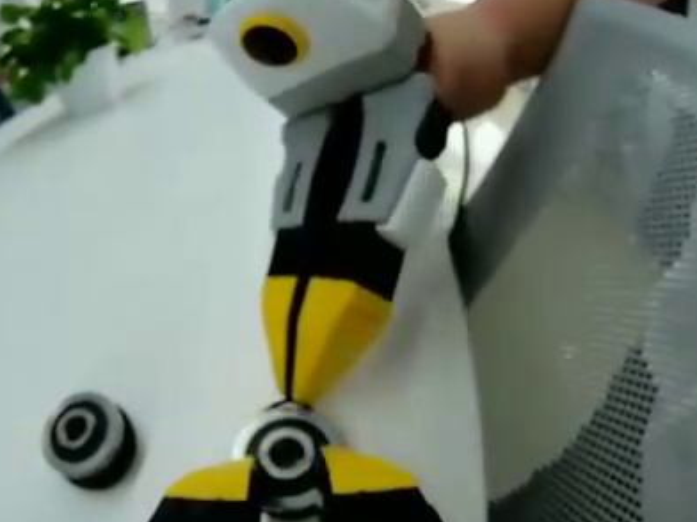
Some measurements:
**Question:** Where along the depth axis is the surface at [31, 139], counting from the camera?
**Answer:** about 20.7 inches

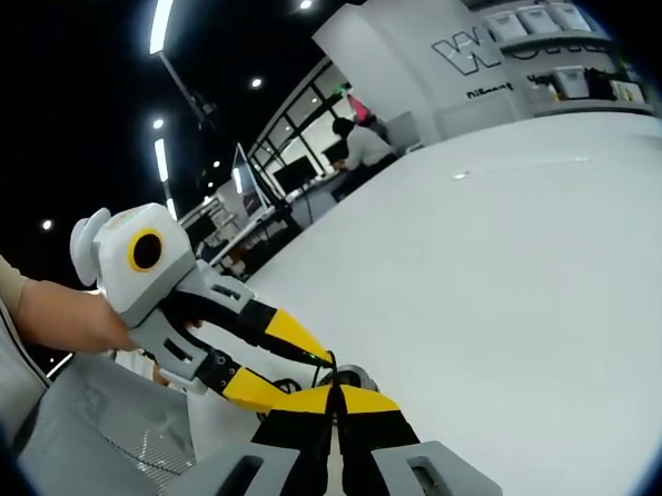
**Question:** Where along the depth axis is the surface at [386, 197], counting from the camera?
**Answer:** about 21.3 inches

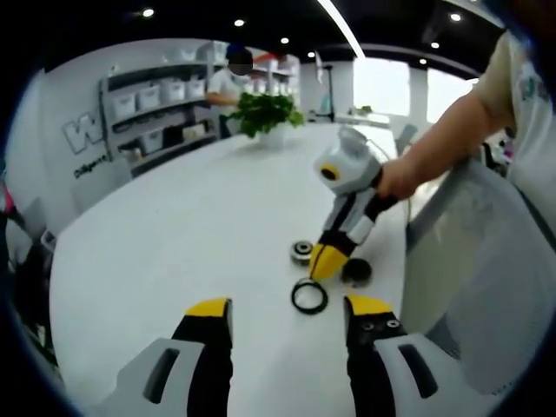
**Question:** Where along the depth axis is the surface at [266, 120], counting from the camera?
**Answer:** about 30.3 inches

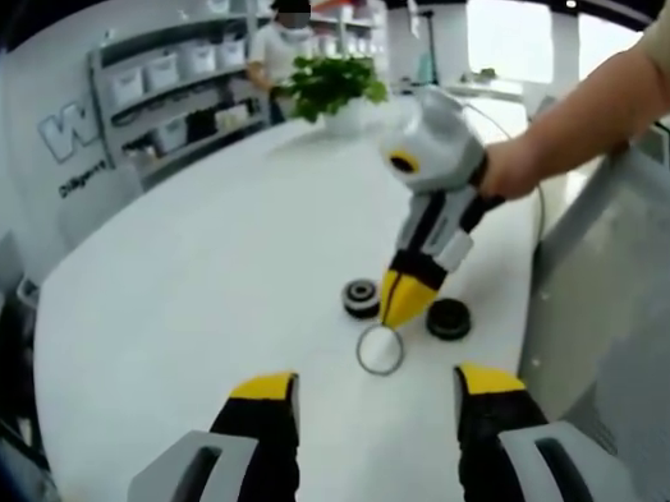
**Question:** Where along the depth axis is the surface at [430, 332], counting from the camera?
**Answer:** about 9.3 inches

